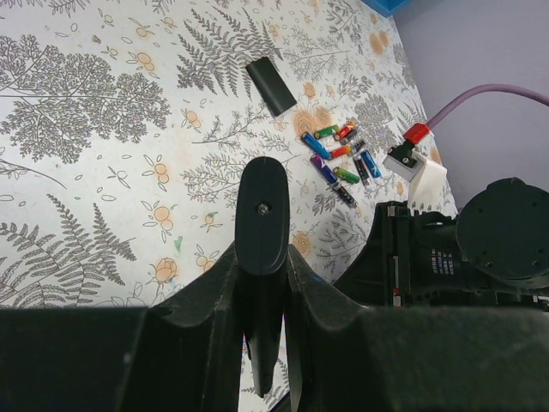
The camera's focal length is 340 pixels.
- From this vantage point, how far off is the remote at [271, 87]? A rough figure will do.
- About 36 centimeters
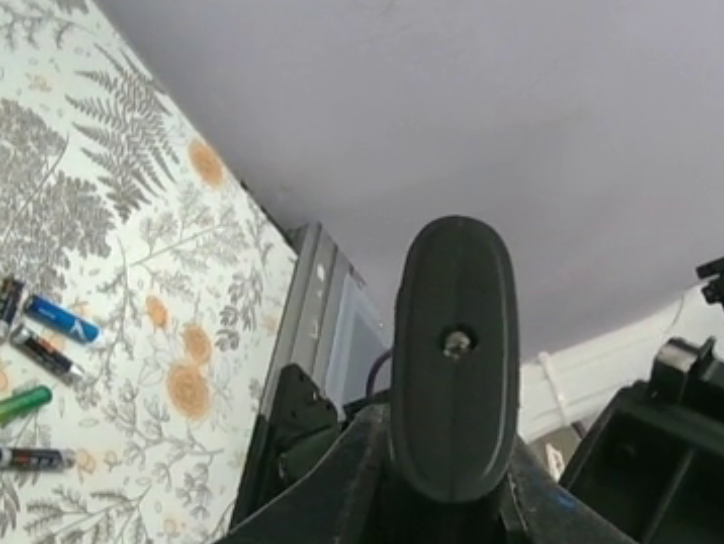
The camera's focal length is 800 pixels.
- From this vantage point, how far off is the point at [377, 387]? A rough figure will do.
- About 78 centimeters
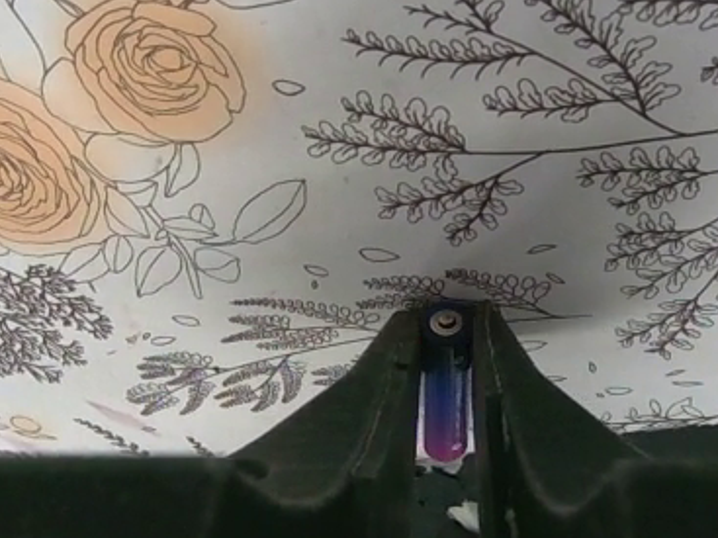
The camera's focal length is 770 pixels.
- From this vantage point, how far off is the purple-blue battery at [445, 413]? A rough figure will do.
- About 16 centimeters
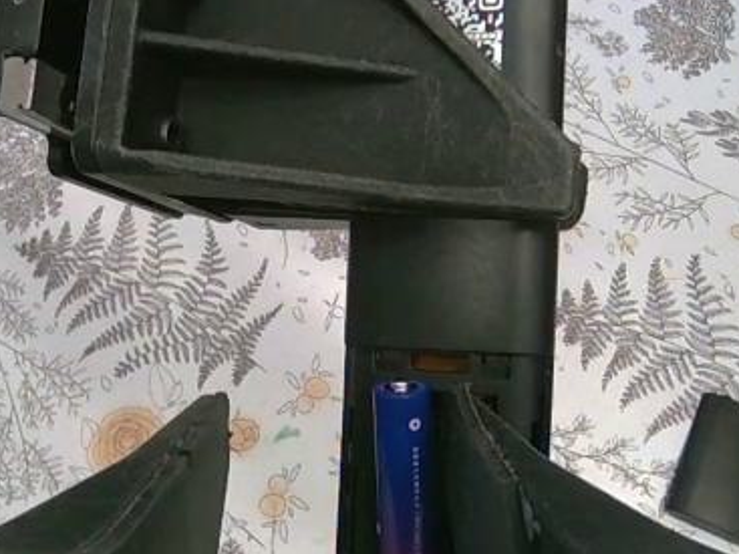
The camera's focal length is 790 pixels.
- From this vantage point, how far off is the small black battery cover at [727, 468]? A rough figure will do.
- About 36 centimeters
